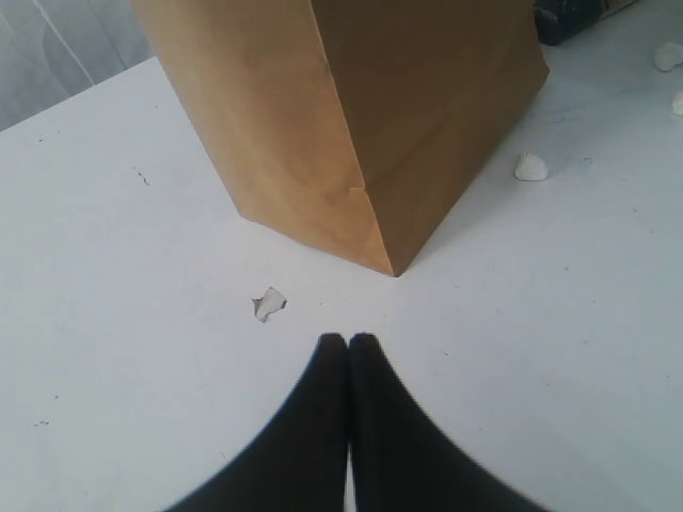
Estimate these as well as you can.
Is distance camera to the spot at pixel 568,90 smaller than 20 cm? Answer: no
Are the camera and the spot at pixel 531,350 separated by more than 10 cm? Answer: yes
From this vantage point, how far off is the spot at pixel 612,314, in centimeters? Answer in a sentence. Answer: The camera is separated from the spot at pixel 612,314 by 25.8 cm.
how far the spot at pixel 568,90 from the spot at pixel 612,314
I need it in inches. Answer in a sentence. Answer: The real-world distance between the spot at pixel 568,90 and the spot at pixel 612,314 is approximately 8.1 in.
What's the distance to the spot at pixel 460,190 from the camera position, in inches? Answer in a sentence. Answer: The camera sees the spot at pixel 460,190 at a depth of 13.3 in.
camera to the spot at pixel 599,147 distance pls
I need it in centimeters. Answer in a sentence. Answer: The camera is separated from the spot at pixel 599,147 by 34.4 cm.
